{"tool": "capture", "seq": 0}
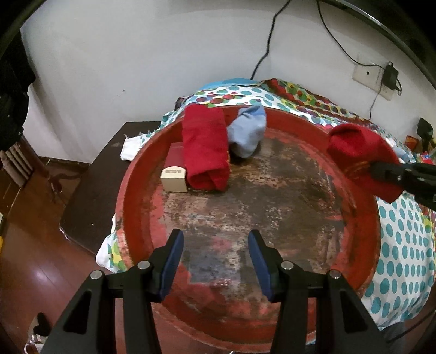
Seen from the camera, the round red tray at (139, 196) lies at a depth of 186 millimeters.
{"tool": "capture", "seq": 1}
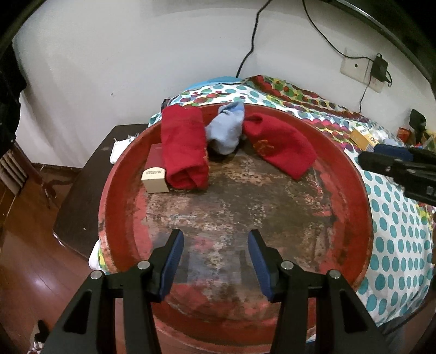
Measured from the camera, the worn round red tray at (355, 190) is 167 millimeters away.
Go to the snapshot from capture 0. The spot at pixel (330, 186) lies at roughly 202 millimeters from the camera.
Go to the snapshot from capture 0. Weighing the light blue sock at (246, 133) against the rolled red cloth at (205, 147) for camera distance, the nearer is the rolled red cloth.
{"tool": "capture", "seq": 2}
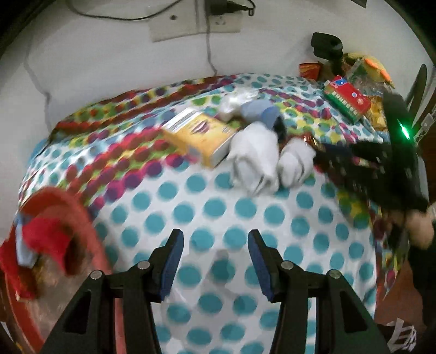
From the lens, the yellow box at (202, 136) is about 188 millimeters away.
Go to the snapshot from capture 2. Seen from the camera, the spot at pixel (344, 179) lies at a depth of 137 millimeters.
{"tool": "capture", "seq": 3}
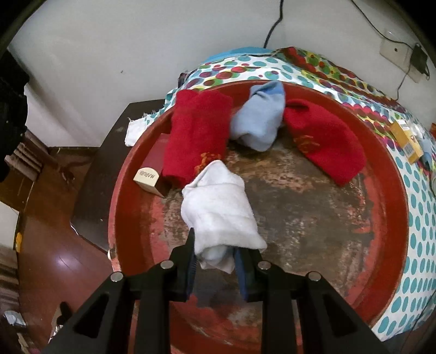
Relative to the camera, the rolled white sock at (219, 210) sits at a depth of 105 millimeters.
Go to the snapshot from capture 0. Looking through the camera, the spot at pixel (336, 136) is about 120 millimeters away.
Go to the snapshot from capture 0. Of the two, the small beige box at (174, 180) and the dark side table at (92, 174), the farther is the dark side table.
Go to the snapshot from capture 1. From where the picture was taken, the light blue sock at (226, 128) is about 200 millimeters away.
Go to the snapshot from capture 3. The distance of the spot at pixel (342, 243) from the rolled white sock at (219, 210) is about 135 millimeters.
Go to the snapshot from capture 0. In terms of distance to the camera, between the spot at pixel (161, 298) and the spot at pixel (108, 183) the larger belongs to the spot at pixel (108, 183).
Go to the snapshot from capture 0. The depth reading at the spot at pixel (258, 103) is 297 millimeters.
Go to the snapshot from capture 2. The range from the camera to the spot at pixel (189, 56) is 250 millimeters.
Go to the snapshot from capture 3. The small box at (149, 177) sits 149 millimeters from the camera.
